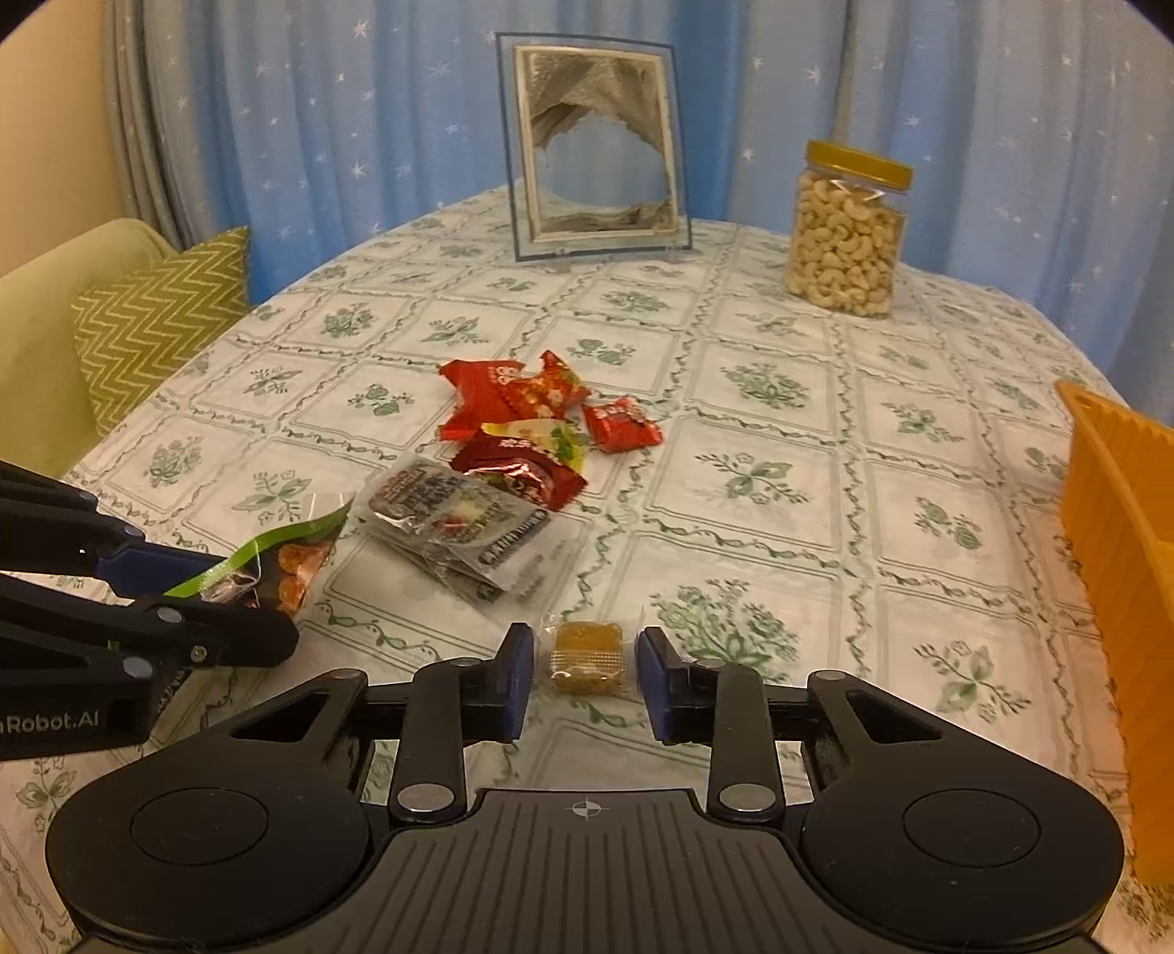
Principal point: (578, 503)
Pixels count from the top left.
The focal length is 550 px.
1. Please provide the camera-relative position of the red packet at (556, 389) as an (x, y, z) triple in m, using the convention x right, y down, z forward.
-0.013, -0.058, 0.264
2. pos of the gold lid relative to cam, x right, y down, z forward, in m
0.234, -0.264, 0.325
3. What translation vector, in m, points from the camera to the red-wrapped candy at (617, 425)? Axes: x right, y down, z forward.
0.015, -0.037, 0.247
